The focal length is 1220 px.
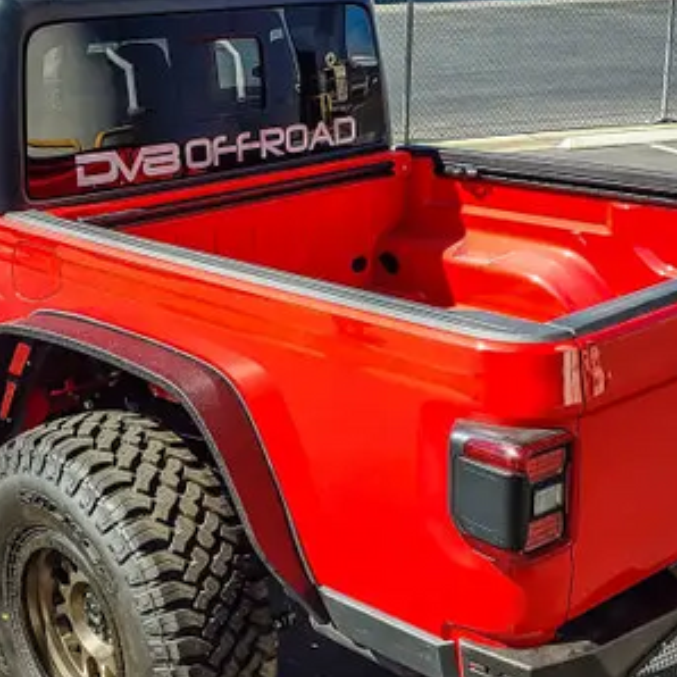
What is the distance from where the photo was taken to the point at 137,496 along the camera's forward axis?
2853 millimetres

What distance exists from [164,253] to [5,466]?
2.38ft

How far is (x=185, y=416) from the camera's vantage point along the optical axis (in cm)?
337

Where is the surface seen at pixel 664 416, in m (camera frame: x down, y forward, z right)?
(0.16, 2.61, 0.67)

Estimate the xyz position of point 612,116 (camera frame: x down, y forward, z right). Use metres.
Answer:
(-2.46, 13.76, 3.01)

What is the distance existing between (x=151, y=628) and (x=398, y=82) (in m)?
14.1

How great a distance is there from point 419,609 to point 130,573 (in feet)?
2.21

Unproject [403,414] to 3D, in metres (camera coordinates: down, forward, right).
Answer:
(0.15, 2.50, 0.13)

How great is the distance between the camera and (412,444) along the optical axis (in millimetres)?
2494

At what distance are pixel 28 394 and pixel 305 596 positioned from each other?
1.09 metres

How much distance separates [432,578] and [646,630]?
1.53 ft

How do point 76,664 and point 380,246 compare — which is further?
point 380,246

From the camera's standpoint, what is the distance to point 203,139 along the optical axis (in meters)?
3.95

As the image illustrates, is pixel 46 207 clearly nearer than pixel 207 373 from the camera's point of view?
No

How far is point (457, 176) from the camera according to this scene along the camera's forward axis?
4522mm

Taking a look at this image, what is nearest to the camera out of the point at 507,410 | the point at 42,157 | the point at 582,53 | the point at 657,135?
the point at 507,410

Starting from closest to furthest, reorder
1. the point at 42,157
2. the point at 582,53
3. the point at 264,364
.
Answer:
the point at 264,364
the point at 42,157
the point at 582,53

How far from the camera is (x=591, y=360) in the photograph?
7.84ft

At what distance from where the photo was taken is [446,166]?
14.9 ft

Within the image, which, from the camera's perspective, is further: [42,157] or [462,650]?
[42,157]

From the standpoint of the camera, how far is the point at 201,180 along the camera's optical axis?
3945mm

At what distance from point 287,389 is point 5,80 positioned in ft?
4.50

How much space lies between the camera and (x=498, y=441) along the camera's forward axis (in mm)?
2321
